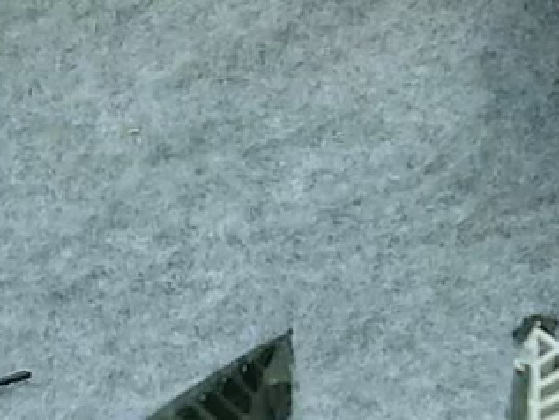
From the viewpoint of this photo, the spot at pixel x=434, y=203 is 7.7 in away.
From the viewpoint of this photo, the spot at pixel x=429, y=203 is 7.7 in away.
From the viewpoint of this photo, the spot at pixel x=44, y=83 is 9.2 in away.
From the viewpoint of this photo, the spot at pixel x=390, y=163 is 8.0 in away.
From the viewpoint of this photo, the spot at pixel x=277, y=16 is 8.8 in away.
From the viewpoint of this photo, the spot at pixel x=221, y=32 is 8.9 in away.
